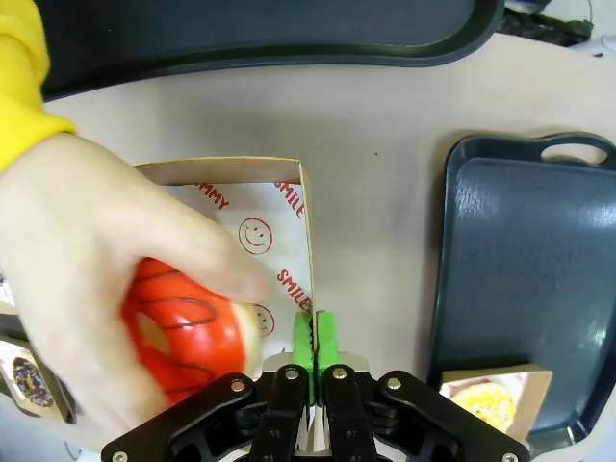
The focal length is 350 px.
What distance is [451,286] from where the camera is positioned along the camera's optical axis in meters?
0.306

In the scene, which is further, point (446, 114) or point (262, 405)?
point (446, 114)

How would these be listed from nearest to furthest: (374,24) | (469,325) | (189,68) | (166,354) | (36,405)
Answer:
(166,354), (374,24), (189,68), (469,325), (36,405)

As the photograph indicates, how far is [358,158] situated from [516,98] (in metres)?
0.160

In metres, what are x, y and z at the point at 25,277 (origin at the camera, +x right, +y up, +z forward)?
(-0.118, -0.016, 0.111)

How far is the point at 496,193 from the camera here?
0.281 meters

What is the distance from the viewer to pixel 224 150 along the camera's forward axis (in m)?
0.299

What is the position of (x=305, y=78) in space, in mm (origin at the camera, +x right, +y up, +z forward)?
(-3, 138, 277)

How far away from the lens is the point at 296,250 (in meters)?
0.160

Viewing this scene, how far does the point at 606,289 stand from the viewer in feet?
0.955

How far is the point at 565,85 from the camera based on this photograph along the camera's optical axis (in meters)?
0.248

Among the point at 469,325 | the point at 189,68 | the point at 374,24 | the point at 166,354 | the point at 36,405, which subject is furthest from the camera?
the point at 36,405

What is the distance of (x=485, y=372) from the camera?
0.308 m

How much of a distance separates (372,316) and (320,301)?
0.172 ft

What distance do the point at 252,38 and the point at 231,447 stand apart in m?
0.300

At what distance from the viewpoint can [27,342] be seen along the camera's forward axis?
39.0 cm

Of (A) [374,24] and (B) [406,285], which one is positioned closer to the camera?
(A) [374,24]

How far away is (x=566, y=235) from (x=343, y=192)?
231mm

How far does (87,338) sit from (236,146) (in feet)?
0.727

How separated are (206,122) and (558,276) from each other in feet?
1.239

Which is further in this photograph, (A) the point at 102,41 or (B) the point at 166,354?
(A) the point at 102,41

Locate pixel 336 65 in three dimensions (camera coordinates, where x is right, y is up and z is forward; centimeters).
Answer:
(2.3, 14.8, 27.1)

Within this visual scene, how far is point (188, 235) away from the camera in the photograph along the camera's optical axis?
0.406 feet
